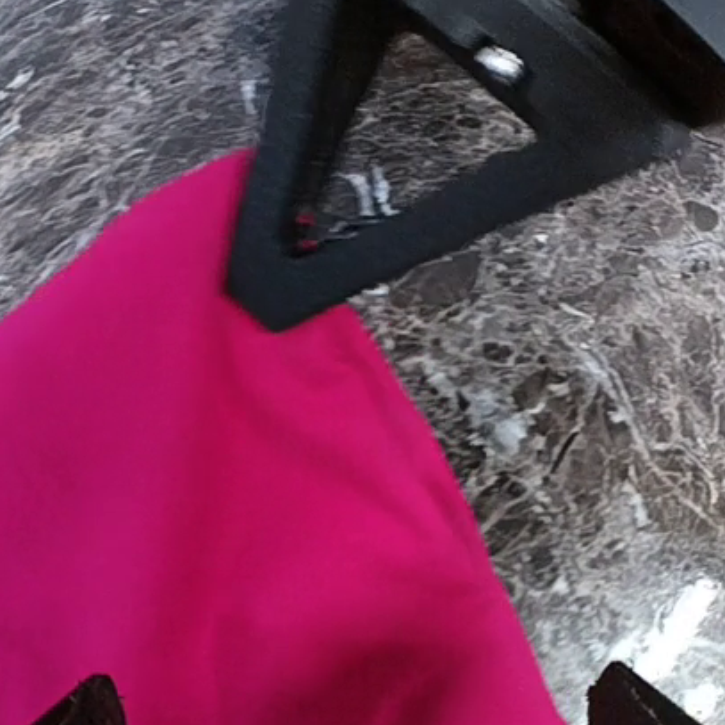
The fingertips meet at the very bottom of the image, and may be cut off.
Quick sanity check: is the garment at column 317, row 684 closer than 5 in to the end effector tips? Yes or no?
yes
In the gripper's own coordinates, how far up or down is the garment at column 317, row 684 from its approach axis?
down: 2.1 in
